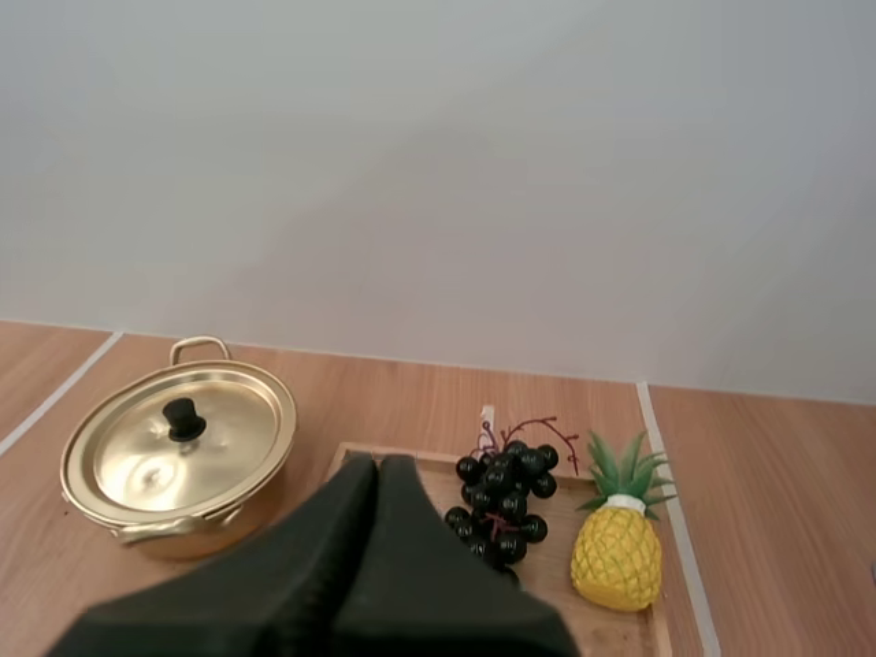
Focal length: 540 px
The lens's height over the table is 0.39 meters.
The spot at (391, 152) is 0.24 meters above the table.
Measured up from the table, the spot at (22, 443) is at 0.00 meters.
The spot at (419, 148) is 0.24 meters above the table.
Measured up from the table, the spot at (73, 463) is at 0.07 meters.
